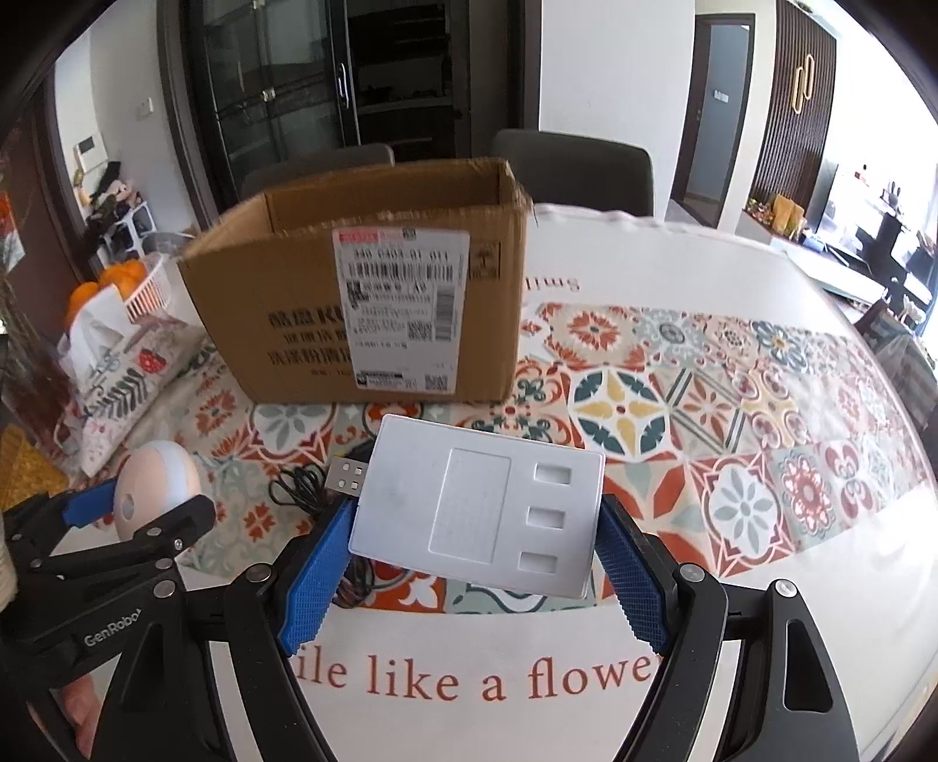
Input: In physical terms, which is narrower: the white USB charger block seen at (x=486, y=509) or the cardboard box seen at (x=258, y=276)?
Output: white USB charger block
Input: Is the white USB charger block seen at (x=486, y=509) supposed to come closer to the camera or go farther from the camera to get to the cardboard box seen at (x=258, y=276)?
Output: farther
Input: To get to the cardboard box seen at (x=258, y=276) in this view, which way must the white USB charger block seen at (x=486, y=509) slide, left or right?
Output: left
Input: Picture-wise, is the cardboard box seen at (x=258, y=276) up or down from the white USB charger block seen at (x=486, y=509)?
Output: up
